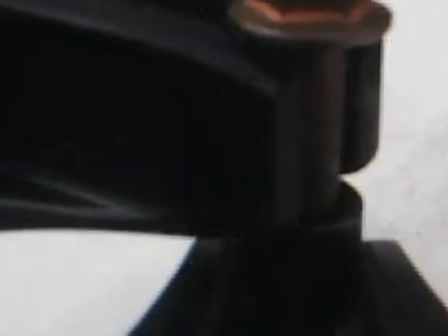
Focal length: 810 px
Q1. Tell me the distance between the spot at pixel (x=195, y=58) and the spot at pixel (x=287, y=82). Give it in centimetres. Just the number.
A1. 1.1

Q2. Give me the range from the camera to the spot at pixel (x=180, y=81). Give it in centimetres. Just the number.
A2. 9.2

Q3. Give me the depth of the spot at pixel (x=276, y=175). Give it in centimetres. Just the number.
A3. 9.2

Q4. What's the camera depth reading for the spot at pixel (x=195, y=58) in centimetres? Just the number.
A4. 9.1

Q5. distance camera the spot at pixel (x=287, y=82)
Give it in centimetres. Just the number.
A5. 9.2

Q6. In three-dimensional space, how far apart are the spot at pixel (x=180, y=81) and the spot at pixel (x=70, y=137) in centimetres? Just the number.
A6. 2.0

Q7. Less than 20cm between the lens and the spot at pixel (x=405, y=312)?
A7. yes

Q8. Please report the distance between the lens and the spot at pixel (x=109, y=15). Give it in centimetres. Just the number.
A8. 9.8

